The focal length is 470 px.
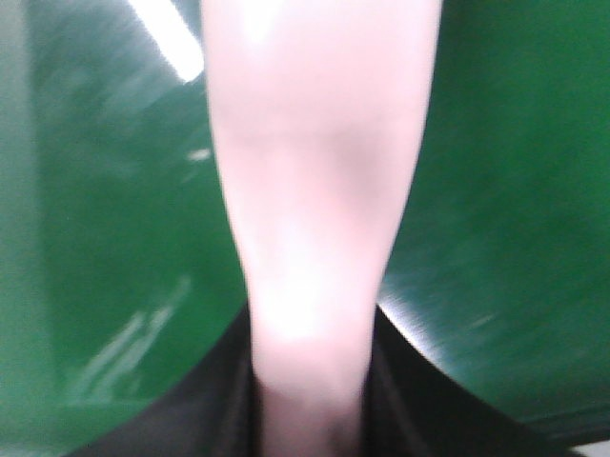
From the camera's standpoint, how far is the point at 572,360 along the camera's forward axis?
7.63 inches

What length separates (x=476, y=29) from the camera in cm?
15.3

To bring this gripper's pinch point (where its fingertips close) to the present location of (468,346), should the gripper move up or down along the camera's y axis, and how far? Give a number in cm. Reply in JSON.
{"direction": "down", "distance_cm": 2.5}

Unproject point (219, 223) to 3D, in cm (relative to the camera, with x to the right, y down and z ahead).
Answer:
(-3.2, 0.4, 18.0)

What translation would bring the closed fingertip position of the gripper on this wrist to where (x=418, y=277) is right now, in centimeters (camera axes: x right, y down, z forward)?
(4.5, -0.5, 6.6)

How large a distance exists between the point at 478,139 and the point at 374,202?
9.5 cm

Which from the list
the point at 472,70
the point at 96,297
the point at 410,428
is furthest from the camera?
the point at 96,297

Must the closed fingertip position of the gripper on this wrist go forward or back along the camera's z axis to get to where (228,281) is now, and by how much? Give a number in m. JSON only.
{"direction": "forward", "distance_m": 0.067}

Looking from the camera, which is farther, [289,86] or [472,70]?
[472,70]

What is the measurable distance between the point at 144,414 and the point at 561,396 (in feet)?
0.624

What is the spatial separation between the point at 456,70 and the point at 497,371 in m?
0.124

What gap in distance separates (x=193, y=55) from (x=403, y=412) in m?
0.133

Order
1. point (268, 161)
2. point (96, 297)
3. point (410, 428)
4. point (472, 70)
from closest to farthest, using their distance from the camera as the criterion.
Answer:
point (410, 428), point (268, 161), point (472, 70), point (96, 297)

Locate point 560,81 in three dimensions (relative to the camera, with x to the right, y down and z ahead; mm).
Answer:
(86, -44, 160)

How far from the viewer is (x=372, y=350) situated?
90 millimetres

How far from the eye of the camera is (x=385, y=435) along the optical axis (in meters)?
0.078

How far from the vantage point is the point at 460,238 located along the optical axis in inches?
7.09

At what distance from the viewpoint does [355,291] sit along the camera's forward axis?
0.297ft

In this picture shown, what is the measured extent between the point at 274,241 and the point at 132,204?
108 millimetres

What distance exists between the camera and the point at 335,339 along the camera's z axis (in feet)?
0.295

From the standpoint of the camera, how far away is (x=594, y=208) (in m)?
0.172

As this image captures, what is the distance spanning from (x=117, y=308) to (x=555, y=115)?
17.9cm

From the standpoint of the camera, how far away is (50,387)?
205 millimetres

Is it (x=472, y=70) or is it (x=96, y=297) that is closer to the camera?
(x=472, y=70)

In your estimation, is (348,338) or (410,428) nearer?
(410,428)

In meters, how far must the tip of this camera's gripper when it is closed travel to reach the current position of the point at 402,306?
0.079

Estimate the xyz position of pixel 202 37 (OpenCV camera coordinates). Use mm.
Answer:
(-35, -60, 162)
